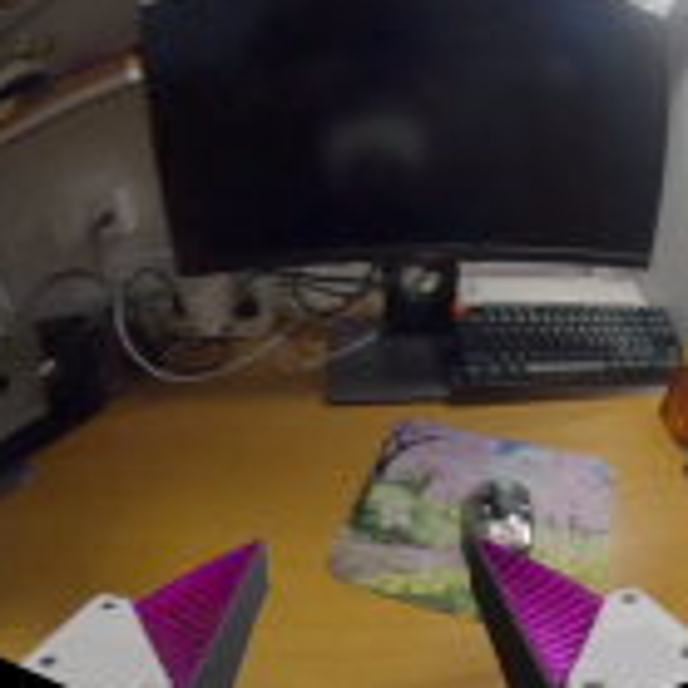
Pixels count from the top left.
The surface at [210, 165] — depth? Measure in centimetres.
I'd estimate 39.9 centimetres.
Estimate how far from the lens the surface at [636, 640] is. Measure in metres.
It's about 0.064 metres away.
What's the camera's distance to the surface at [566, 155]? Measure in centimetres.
37.3 centimetres or so.
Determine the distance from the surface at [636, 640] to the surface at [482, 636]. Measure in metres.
Roughly 0.296 metres.
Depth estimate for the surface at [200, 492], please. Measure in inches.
Close to 17.5 inches.
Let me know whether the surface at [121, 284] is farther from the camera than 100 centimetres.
No.
